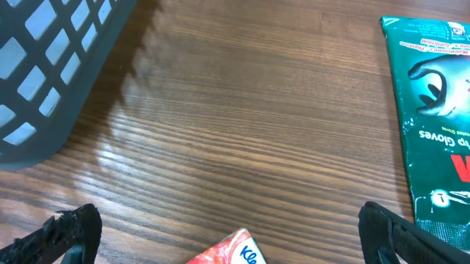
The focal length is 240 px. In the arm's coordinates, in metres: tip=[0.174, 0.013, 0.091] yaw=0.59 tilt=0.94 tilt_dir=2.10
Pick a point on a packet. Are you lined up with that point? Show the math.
Packet: at (428, 43)
Going straight down, the gripper lands at: (223, 235)
Offset right in the image ~ 0.251 m
Offset up in the image ~ 0.224 m
Image right, in the arm's axes = (cos(yaw), sin(yaw)) = (cos(0.59), sin(0.59)) = (0.831, 0.556)
Image up, in the arm's axes = (-sin(yaw), cos(yaw)) = (-0.556, 0.831)
Move = offset right * image right + offset up * image up = 0.251 * (0.831, 0.556) + 0.224 * (-0.556, 0.831) = (0.084, 0.326) m
New position = tip + move = (0.174, 0.013) + (0.084, 0.326) = (0.258, 0.339) m
Length of the move = sqrt(0.084**2 + 0.326**2) = 0.337 m
Lined up (within 0.02 m)? 0.337 >= 0.02, so no
